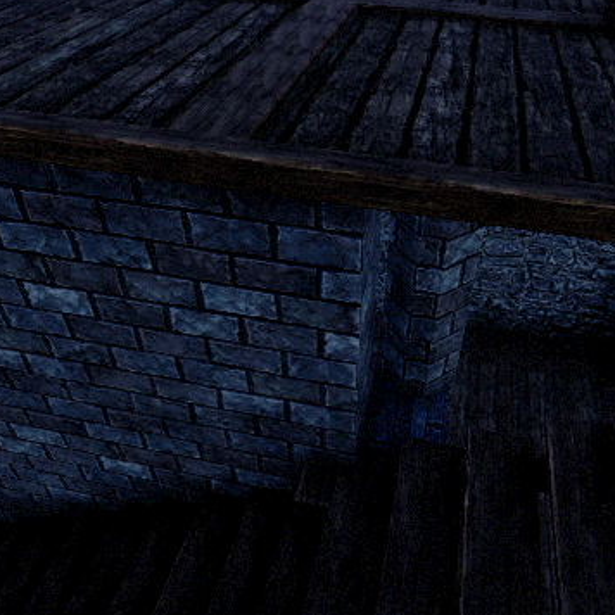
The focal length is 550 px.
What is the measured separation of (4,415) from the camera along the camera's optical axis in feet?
12.7

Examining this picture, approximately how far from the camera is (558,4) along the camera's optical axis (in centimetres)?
347

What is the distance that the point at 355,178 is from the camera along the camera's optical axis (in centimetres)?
185

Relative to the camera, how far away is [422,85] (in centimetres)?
245

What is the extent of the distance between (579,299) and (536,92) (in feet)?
40.6

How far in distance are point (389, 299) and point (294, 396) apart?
0.79m

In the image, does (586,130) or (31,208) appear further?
(31,208)

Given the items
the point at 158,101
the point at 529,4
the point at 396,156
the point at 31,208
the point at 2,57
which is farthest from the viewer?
the point at 529,4

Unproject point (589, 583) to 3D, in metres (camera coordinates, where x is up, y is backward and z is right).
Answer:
(-1.04, -2.17, 1.09)

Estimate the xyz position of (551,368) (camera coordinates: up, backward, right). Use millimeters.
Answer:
(-1506, -13638, 6200)

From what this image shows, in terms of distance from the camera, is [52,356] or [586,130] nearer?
[586,130]

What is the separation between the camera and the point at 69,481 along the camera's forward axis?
4302 millimetres

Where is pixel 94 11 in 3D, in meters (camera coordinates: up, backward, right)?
(1.79, -3.27, -1.27)

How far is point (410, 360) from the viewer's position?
3364mm

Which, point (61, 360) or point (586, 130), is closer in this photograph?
point (586, 130)

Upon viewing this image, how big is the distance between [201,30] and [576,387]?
1298 centimetres

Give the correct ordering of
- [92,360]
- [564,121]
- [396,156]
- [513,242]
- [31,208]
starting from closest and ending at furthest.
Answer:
[396,156]
[564,121]
[31,208]
[92,360]
[513,242]

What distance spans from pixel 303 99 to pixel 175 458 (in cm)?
240

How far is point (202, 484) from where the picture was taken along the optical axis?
12.6ft

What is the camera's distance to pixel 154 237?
2427 millimetres

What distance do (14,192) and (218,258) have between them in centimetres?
90

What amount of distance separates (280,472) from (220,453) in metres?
0.37

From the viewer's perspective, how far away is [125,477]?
4055mm
